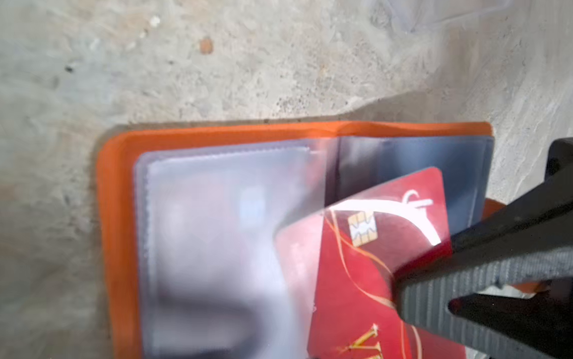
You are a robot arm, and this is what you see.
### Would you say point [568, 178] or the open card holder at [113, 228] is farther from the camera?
The farther one is point [568, 178].

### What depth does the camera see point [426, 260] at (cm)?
Around 12.1 centimetres.

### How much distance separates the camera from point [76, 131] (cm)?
I'd estimate 6.3 centimetres.

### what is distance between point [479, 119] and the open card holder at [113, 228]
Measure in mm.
Looks like 196 millimetres.

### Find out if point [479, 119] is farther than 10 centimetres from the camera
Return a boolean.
true

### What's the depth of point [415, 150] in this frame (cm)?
Point [415, 150] sits about 12.6 centimetres away.

